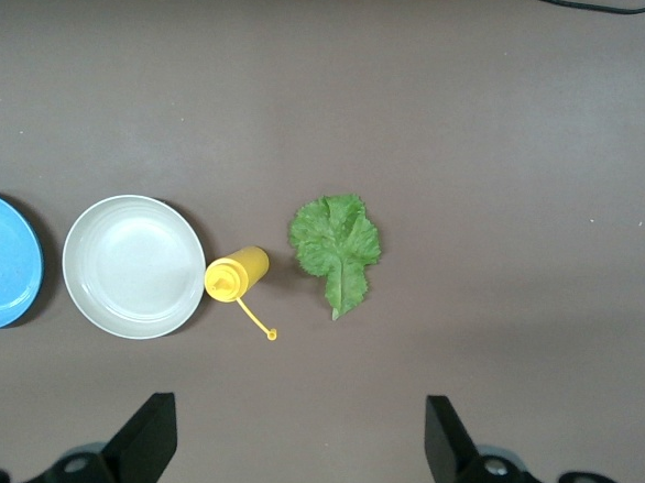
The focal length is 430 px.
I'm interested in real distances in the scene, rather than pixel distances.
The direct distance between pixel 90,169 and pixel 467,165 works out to fifty-one centimetres.
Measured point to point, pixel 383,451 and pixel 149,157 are fifty-four centimetres apart.
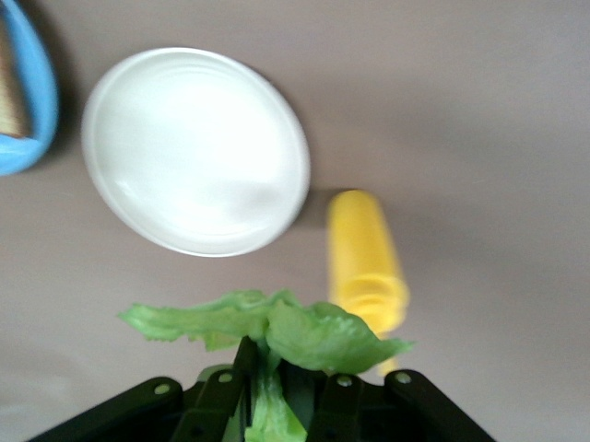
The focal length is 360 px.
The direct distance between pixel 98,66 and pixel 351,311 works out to twenty-nine centimetres.
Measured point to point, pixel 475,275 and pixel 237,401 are thirty-six centimetres apart.
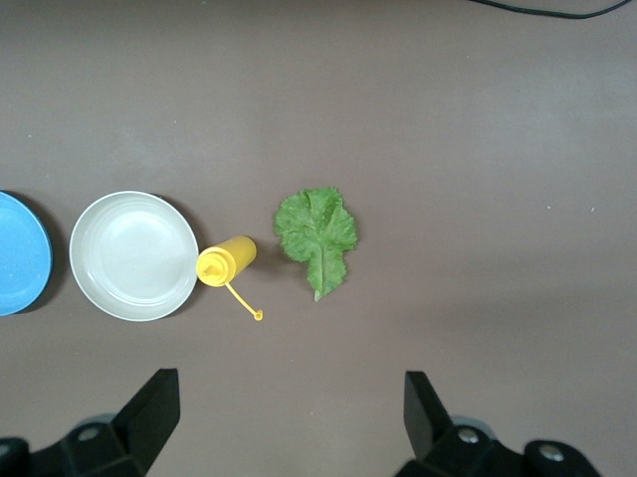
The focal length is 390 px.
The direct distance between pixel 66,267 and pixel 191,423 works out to thirty-two centimetres.
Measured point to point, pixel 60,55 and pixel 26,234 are twenty-seven centimetres apart.
